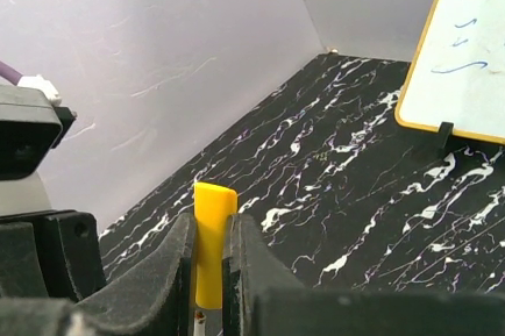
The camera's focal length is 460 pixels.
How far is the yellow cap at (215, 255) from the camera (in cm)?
15.0
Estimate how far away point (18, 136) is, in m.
0.20
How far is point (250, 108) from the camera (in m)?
0.83
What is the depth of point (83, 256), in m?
0.21
